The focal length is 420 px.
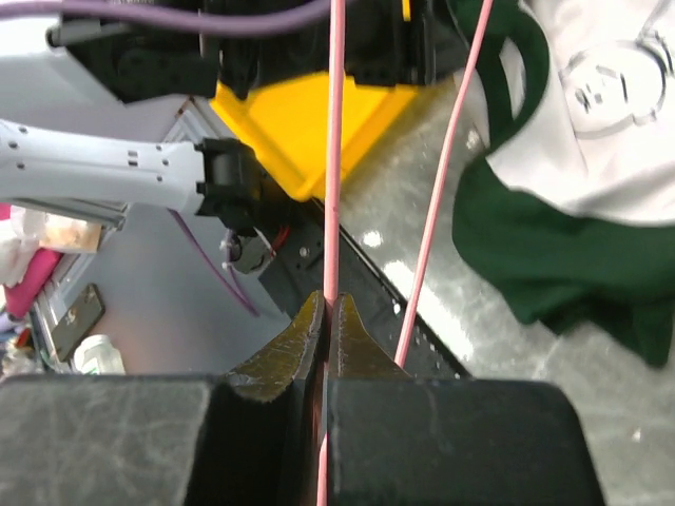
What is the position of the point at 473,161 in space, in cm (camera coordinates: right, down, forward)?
(12.8, -9.0, 41.7)

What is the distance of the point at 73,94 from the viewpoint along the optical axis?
0.25 metres

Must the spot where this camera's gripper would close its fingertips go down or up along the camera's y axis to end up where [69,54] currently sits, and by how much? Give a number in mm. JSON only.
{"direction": "up", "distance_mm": 126}

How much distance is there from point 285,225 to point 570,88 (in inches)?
13.78

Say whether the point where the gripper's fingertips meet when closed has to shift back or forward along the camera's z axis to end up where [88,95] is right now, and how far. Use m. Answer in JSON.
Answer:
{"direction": "forward", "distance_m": 0.105}

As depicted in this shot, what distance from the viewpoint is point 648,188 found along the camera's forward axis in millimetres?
317

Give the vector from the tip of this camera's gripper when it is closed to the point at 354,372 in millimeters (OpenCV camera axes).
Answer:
(7, 5, -71)

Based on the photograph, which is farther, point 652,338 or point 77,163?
point 77,163

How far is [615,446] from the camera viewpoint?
1.149 feet

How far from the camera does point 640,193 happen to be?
0.32m

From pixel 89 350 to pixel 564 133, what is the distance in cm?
73.1

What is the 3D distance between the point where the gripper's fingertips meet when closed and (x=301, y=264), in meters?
0.38

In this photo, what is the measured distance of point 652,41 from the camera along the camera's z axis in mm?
346

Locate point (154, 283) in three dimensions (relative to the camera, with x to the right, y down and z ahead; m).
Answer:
(-0.311, 0.052, 0.672)

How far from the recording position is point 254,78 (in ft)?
0.89

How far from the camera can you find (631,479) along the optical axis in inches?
13.45

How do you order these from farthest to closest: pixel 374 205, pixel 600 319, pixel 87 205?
pixel 87 205 > pixel 374 205 > pixel 600 319

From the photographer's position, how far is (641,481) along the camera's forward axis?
1.110ft

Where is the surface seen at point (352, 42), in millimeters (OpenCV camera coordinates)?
(5, -150, 297)

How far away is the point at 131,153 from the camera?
395mm

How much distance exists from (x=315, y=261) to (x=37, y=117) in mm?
463

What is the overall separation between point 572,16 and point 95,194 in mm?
478

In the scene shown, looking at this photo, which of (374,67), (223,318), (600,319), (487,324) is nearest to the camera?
(374,67)

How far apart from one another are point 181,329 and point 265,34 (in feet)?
1.65

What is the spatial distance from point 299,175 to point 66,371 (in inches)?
22.57

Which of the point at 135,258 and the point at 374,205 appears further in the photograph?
the point at 135,258

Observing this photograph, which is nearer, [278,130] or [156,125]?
[278,130]
